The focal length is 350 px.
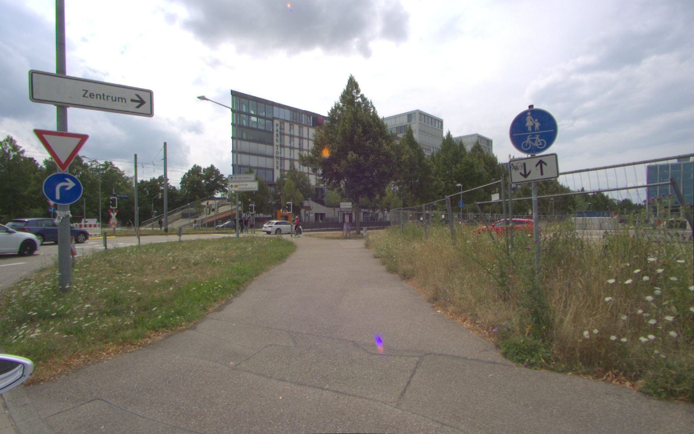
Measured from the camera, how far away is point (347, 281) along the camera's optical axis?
8.38m

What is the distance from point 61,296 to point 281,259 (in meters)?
7.51

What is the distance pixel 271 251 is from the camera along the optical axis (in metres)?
15.5

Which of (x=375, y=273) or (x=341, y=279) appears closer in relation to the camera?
(x=341, y=279)

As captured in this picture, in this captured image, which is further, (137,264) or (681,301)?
(137,264)

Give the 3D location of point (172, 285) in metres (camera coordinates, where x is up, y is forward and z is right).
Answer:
(-1.26, 7.47, -3.69)

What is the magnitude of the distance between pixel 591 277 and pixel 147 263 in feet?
37.9

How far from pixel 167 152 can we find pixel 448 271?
35.3 meters

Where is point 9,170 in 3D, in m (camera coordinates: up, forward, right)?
(7.45, 51.93, -49.44)

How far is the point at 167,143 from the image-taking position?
35.2m

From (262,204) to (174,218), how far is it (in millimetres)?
23279

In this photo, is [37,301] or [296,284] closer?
[37,301]

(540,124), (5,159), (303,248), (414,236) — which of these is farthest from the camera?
(5,159)

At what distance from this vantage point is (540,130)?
490 cm

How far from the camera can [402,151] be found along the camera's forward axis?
32098 millimetres

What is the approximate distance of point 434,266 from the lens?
7.21 metres

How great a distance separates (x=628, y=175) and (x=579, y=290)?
1339 millimetres

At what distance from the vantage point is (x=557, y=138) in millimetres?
4816

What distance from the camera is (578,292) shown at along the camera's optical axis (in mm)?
4263

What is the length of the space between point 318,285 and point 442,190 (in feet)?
134

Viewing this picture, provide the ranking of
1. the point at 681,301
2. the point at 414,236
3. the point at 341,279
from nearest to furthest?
the point at 681,301 → the point at 341,279 → the point at 414,236

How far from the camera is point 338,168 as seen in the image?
30302 millimetres

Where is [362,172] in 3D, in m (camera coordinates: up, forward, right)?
(4.32, 31.13, 1.35)
